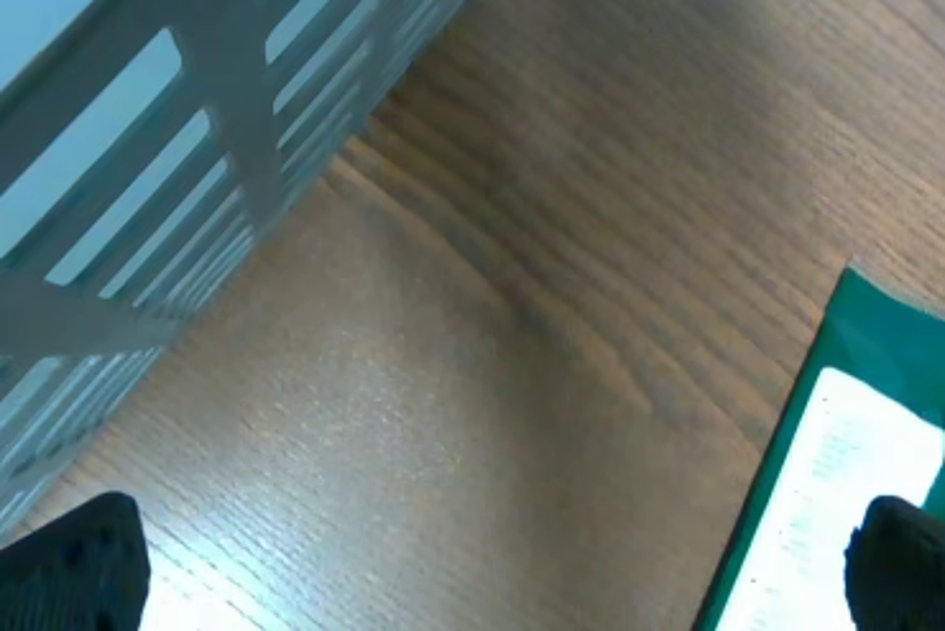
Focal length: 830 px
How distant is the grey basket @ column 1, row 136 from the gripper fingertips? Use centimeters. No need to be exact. 6
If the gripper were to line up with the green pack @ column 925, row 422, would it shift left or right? right
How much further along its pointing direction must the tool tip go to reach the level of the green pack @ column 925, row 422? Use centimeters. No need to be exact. 17
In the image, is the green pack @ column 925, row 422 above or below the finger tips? above
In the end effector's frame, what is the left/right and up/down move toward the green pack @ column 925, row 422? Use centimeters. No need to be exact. right: 16, down: 12
